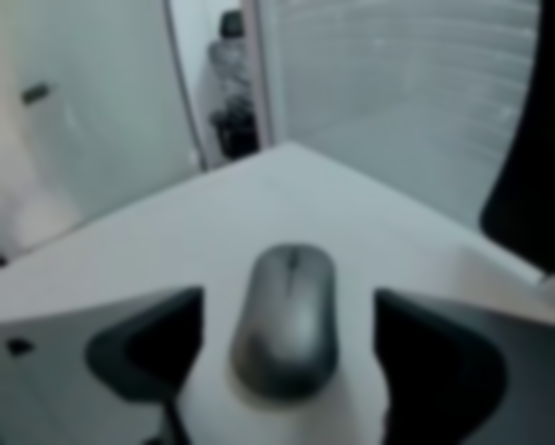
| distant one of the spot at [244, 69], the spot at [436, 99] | the spot at [244, 69] |
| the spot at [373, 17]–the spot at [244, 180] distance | 255 millimetres |
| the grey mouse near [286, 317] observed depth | 133 millimetres |
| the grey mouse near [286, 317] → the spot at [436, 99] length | 231 millimetres |
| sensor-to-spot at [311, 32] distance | 233 millimetres |
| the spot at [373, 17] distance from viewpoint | 160 millimetres |
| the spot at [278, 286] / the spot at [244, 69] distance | 1345 millimetres |
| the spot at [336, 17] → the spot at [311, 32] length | 50 millimetres |
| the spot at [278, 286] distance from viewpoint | 150 millimetres |
